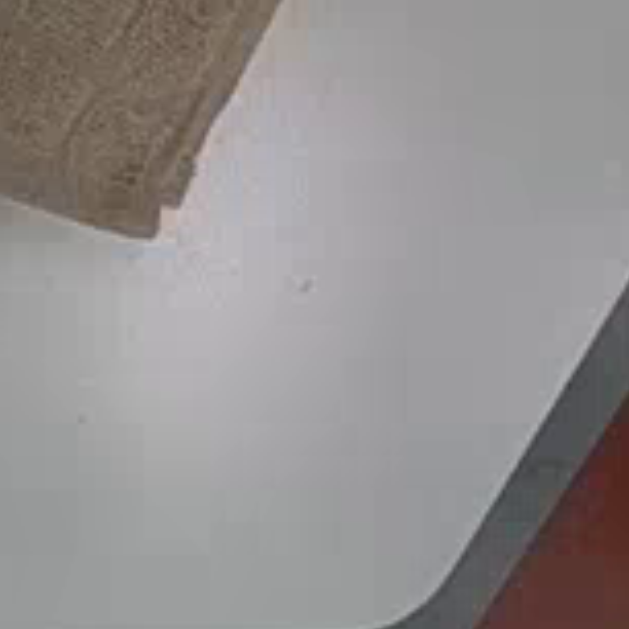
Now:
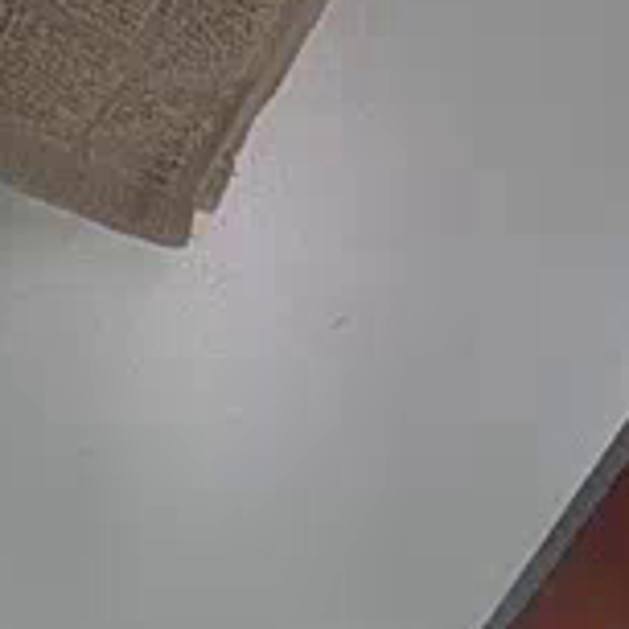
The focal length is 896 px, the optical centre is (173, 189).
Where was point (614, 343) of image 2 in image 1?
[557, 310]
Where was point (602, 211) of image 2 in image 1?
[538, 189]
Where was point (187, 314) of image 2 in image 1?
[161, 295]
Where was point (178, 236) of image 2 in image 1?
[148, 229]
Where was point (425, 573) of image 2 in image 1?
[392, 530]
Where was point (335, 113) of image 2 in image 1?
[288, 108]
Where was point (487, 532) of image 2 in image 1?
[448, 490]
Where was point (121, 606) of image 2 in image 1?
[111, 568]
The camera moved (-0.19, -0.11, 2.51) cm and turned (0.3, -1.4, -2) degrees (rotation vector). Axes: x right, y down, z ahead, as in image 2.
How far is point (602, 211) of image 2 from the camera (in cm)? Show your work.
Match in image 1: (538, 189)
Lens distortion: small
Corrected for the turn = (538, 189) rotated by (-0.3, 1.4, 2) degrees = (563, 207)
Disparity in x = 563 - 602 = -39 px
Pixels from centre = 563 - 173 = 390 px
Depth = (focal length * move right - pixels from centre * move ahead) / disparity = (896 * (-0.19) - 390 * 2.51) / (-39) = (-170.24 - 978.9) / (-39) = -1149.14 / (-39) = 29.5 cm
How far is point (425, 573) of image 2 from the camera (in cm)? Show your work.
Match in image 1: (392, 530)
Lens distortion: small
Corrected for the turn = (392, 530) rotated by (-0.3, 1.4, 2) degrees = (404, 545)
Disparity in y = 545 - 573 = -28 px
Pixels from centre = 545 - 189 = 356 px
Depth = (focal length * move down - pixels from centre * move ahead) / disparity = (896 * (-0.11) - 356 * 2.51) / (-28) = (-98.56 - 893.56) / (-28) = -992.12 / (-28) = 35.4 cm
